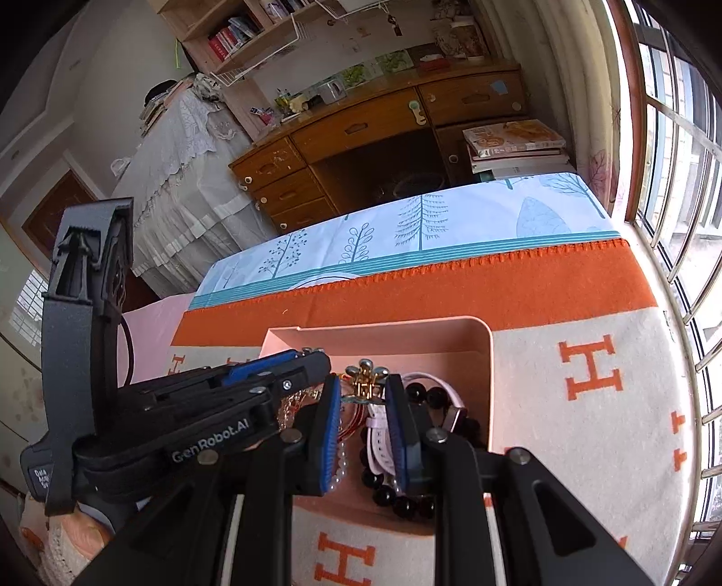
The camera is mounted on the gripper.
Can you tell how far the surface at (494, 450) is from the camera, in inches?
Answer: 5.7 in.
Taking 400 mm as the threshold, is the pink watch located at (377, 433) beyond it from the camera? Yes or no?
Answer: No.
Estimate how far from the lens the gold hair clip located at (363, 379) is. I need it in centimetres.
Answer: 12.8 cm.
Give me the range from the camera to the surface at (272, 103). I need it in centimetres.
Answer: 112.3 cm.
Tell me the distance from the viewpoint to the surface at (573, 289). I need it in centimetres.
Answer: 17.5 cm.
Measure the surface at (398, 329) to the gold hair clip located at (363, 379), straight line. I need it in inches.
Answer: 2.5 in.
